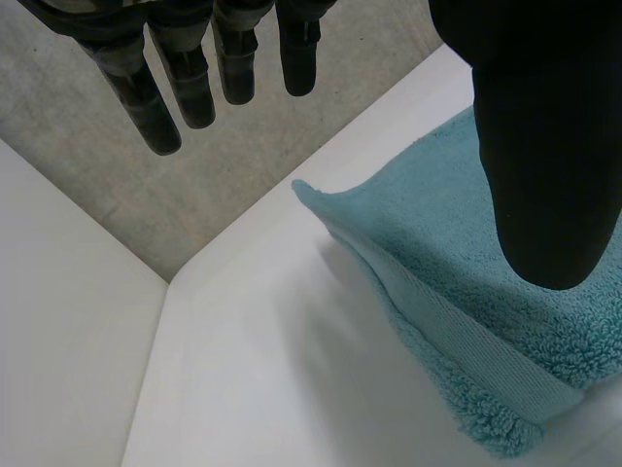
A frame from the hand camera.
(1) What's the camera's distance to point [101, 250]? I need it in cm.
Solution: I'd estimate 52.3cm.
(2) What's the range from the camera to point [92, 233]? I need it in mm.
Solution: Looks like 534mm.
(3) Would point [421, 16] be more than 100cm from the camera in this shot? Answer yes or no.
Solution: no
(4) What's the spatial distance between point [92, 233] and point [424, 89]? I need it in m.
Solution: That's roughly 0.508m.
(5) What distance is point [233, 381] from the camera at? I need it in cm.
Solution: Maybe 30.5cm.
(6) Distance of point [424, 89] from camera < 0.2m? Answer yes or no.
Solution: no
